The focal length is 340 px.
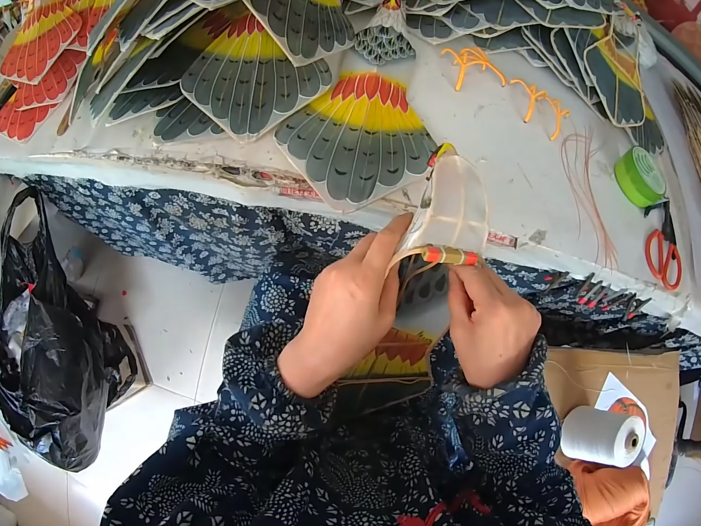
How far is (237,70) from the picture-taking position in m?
0.39

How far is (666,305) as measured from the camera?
41.6cm

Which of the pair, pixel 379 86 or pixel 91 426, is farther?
pixel 91 426

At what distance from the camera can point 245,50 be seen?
38.4cm

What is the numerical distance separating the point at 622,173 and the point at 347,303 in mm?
546

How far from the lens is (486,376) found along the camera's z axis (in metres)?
0.25

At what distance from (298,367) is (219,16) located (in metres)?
0.56

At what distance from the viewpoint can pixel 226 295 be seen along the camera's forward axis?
1.19 meters

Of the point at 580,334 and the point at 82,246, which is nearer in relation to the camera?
the point at 580,334

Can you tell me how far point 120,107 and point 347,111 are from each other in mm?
373

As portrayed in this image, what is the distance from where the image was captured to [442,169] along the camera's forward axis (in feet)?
0.84

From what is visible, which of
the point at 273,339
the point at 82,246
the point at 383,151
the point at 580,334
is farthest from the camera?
the point at 82,246

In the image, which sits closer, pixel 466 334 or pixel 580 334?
pixel 466 334

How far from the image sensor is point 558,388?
0.56 metres

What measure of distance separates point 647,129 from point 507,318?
2.311 ft

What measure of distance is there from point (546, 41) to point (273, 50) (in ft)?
1.68

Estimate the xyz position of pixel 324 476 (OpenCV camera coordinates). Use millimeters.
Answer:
(-28, 223, 302)

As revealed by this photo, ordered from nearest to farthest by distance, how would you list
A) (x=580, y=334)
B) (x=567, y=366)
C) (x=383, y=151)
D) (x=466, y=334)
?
(x=466, y=334) < (x=383, y=151) < (x=567, y=366) < (x=580, y=334)

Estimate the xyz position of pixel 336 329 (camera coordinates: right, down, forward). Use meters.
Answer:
(-0.011, 0.052, 0.263)

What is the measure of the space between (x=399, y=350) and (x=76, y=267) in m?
1.52

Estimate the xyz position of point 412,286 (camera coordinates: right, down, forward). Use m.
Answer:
(0.065, 0.025, 0.351)

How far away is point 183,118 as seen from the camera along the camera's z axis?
0.41 m

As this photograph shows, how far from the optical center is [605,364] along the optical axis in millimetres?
590
